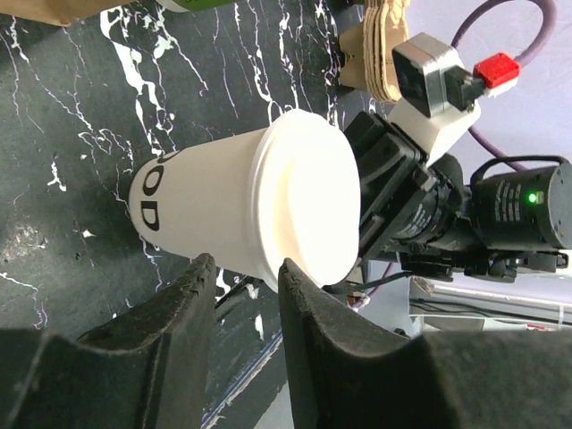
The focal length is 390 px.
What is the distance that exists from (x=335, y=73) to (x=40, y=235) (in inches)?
15.17

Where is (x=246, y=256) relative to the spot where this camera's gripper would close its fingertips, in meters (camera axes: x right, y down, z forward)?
(-0.003, 0.001, 0.030)

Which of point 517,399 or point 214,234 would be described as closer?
point 517,399

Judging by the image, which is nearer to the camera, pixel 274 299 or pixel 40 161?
pixel 40 161

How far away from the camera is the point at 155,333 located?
71 mm

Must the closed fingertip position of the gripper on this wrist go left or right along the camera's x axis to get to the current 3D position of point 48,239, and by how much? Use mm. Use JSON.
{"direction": "left", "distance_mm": 107}

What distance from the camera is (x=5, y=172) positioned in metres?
0.17

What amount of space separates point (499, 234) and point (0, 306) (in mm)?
309

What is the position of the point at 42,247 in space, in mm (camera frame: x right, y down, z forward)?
(-125, 17, 186)

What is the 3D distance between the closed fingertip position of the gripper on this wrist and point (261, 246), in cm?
2.1

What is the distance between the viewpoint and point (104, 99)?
213 mm

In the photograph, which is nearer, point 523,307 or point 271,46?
point 271,46

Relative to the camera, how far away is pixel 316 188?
185mm

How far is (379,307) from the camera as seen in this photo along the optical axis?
645mm

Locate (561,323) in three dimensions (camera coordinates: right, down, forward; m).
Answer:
(0.473, 0.187, 0.702)

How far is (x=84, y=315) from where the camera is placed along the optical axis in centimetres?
20.7

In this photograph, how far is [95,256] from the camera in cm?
21.2

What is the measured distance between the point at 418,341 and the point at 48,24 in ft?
0.75

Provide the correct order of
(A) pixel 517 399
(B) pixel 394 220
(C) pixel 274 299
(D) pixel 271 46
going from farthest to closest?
(C) pixel 274 299
(D) pixel 271 46
(B) pixel 394 220
(A) pixel 517 399

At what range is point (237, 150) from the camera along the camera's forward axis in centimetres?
17.7

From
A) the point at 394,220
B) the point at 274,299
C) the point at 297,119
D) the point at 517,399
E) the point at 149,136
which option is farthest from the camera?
the point at 274,299

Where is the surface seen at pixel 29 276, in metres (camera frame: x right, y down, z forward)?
(-0.128, 0.031, 0.182)

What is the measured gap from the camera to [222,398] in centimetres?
31.5

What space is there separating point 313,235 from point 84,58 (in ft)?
0.52

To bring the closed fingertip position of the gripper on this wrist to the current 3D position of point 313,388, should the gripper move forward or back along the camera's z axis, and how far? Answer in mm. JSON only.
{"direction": "back", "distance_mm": 83}

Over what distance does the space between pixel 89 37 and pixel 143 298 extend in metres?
0.16

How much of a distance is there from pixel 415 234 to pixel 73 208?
0.24m
